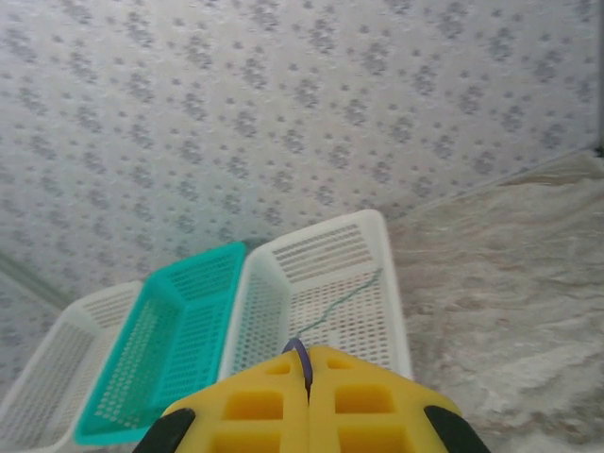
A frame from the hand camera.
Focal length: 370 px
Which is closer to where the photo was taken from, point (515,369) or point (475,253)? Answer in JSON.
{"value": "point (515,369)"}

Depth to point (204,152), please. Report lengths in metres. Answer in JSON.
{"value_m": 0.656}

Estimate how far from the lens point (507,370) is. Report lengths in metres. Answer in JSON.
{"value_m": 0.446}

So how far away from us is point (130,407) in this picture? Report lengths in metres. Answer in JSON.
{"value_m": 0.647}

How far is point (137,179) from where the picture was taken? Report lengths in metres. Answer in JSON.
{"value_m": 0.694}

